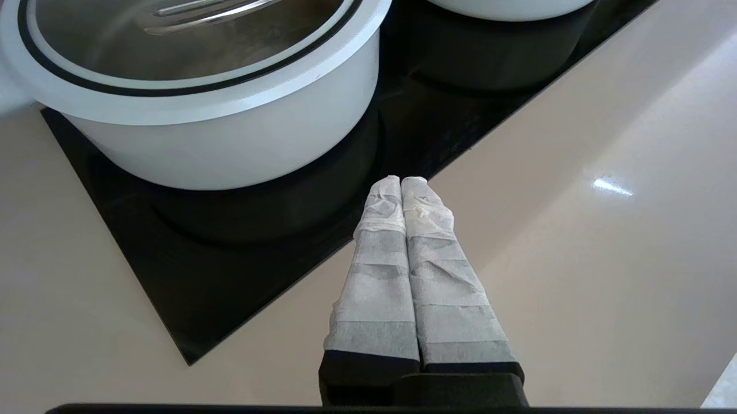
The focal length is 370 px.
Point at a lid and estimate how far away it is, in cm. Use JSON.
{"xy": [126, 43], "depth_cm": 43.1}
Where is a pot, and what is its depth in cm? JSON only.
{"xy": [213, 96], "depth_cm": 25.5}
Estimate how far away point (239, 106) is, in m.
0.26
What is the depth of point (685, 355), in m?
0.29
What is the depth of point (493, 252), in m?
0.33
